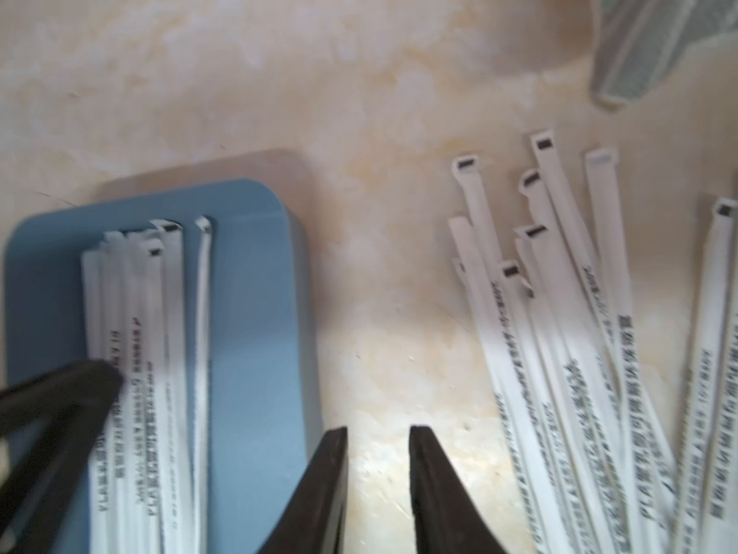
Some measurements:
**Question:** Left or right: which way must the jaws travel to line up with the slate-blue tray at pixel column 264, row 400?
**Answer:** Left.

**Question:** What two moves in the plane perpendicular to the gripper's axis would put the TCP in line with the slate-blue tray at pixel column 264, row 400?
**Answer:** 6.8 cm left and 6.4 cm down.

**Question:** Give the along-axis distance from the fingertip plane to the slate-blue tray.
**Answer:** 8.2 cm.

